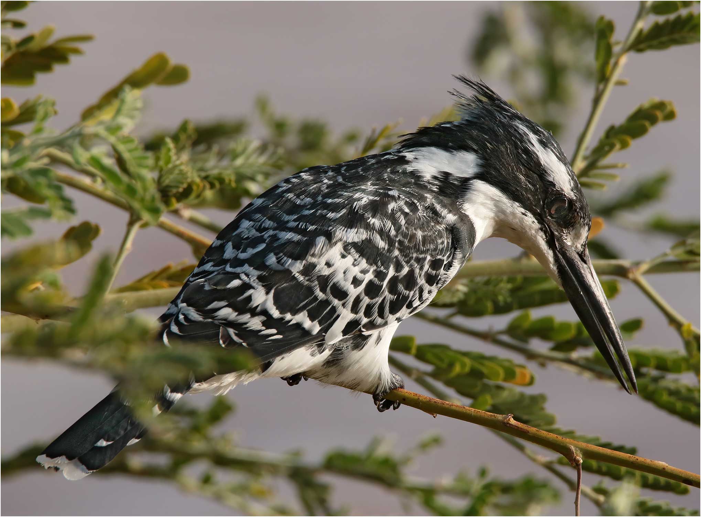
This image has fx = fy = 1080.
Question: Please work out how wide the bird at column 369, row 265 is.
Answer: 93 mm

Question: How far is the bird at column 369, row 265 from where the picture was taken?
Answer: 394 mm

